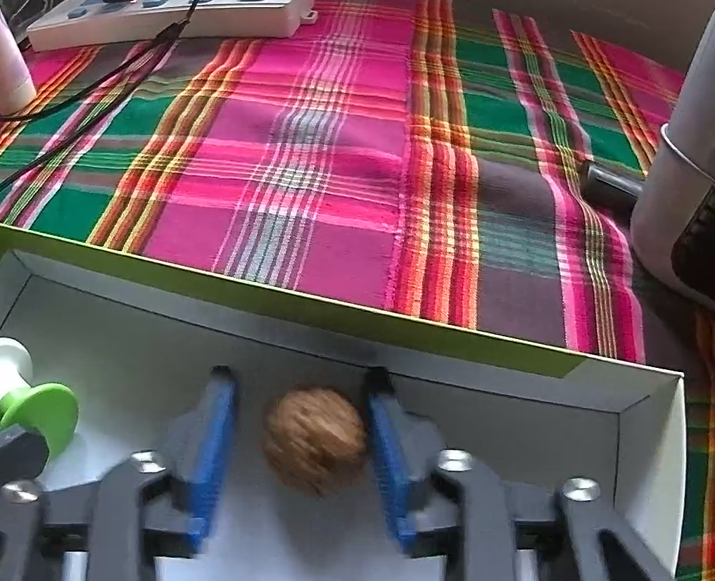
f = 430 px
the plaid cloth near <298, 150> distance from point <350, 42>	12.1cm
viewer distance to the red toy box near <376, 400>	no red toy box in this image
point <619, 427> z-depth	12.6cm
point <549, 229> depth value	17.3cm
